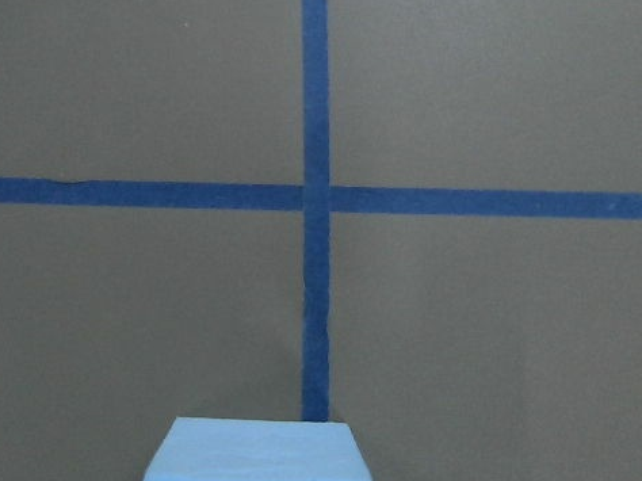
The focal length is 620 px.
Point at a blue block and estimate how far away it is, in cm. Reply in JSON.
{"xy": [221, 469], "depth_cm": 17.1}
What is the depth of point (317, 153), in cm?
23.6
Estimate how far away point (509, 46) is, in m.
0.239
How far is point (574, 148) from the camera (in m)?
0.233
